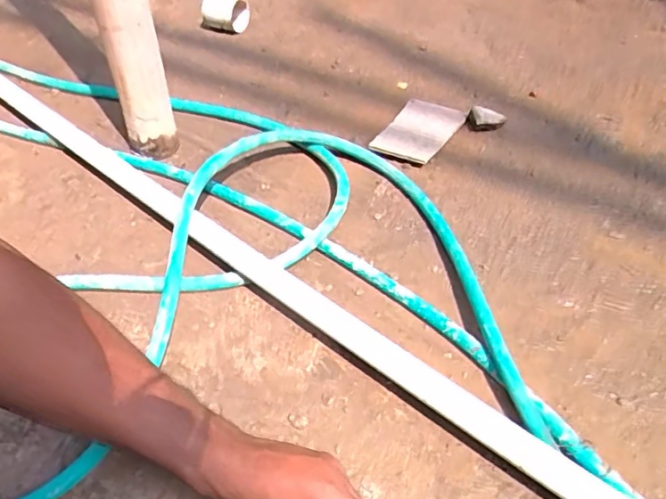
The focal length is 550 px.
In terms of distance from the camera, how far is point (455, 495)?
0.517m

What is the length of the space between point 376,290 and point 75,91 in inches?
26.16

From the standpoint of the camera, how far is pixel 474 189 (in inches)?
31.27

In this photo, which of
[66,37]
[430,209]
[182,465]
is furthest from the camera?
[66,37]

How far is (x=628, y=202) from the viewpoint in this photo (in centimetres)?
77.5

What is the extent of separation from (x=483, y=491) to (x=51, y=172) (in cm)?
73.6

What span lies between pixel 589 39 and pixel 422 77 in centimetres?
37.0

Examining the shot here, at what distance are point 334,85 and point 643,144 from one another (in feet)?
1.704

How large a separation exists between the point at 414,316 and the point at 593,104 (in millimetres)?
560

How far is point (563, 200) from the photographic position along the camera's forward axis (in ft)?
2.548

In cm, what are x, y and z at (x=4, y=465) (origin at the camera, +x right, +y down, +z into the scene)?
(-32.3, 21.3, 53.8)

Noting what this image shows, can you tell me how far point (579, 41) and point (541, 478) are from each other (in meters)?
0.911

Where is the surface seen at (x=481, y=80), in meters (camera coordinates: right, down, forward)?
(0.277, -0.316, 1.024)

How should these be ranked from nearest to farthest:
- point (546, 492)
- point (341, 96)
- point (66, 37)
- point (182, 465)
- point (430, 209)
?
point (182, 465)
point (546, 492)
point (430, 209)
point (341, 96)
point (66, 37)

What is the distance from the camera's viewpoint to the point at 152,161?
0.818 m

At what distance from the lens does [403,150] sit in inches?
33.05

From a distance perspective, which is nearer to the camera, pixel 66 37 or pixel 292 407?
pixel 292 407

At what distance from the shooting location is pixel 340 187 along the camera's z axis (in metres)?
0.765

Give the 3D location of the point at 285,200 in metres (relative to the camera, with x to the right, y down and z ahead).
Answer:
(-0.069, -0.071, 0.798)

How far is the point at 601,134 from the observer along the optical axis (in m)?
0.880

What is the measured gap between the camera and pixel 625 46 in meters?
1.090

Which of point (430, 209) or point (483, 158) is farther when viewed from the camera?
point (483, 158)
